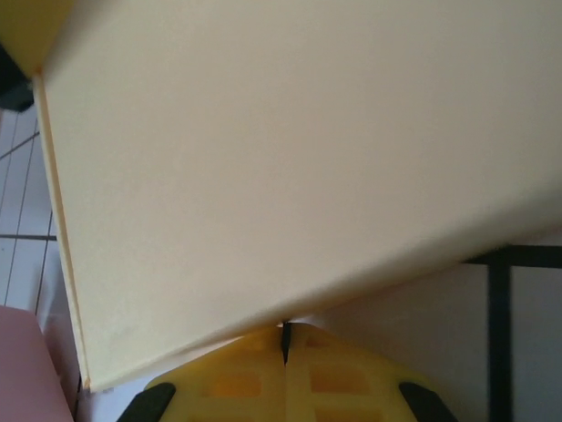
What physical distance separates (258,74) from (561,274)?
0.216ft

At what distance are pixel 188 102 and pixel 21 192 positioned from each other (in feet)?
1.193

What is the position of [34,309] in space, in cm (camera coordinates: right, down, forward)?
(-18.7, 7.5, 26.8)

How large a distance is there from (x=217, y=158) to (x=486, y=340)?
2.51 inches

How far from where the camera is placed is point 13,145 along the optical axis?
413 millimetres

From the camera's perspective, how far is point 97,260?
0.087m

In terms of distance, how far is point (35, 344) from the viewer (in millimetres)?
210

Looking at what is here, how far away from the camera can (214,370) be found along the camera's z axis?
0.227 feet

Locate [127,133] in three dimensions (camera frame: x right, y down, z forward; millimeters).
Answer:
(-37, -19, 86)

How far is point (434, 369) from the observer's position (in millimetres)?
76

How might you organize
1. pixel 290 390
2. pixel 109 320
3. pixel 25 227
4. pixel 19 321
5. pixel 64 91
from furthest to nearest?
pixel 25 227
pixel 19 321
pixel 64 91
pixel 109 320
pixel 290 390

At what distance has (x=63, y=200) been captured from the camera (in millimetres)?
99

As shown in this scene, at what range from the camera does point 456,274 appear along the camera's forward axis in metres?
0.075

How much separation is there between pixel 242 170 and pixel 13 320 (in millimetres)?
225

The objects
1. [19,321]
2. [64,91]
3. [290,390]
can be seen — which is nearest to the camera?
[290,390]

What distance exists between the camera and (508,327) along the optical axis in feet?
0.223

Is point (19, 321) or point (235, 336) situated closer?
point (235, 336)

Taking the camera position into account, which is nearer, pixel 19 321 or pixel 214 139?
pixel 214 139

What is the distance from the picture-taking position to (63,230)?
0.099 metres

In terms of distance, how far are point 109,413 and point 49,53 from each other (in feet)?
0.507

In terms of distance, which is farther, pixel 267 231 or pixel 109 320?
pixel 109 320

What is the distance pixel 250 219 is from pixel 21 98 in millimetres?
105

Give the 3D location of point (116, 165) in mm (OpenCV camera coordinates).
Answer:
(-40, -11, 87)
